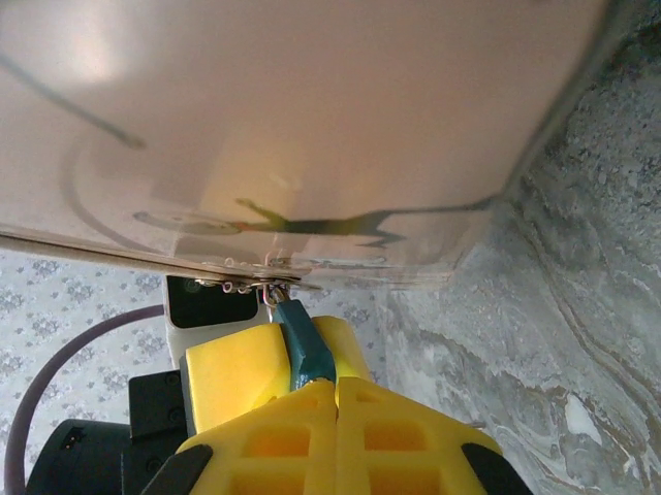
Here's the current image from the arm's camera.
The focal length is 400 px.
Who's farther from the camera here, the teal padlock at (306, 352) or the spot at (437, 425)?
teal padlock at (306, 352)
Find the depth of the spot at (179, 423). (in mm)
152
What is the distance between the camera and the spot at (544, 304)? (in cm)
18.3
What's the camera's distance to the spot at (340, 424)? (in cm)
7.0
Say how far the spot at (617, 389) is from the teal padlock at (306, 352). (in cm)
12.1
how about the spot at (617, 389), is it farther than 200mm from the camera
no
